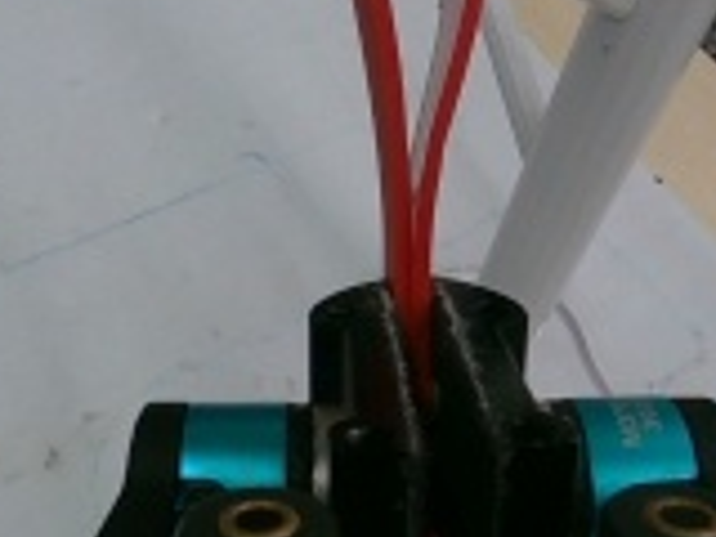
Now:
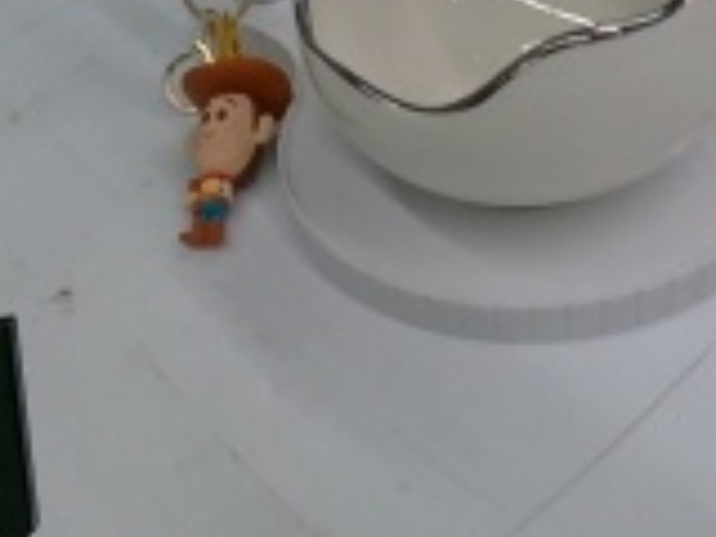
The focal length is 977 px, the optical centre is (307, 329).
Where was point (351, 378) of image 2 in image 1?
out of view
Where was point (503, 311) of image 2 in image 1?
out of view
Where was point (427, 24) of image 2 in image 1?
out of view
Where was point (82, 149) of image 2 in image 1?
out of view
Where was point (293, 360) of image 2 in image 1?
out of view
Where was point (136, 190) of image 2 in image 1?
out of view
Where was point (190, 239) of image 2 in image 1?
out of view
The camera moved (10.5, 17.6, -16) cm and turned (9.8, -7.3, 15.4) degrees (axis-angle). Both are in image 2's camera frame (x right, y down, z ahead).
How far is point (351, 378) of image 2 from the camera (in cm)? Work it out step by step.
Match in image 1: out of view, so can't triangulate
Estimated depth: about 28.3 cm
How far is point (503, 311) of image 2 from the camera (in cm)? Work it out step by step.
Match in image 1: out of view, so can't triangulate
Estimated depth: about 27.4 cm
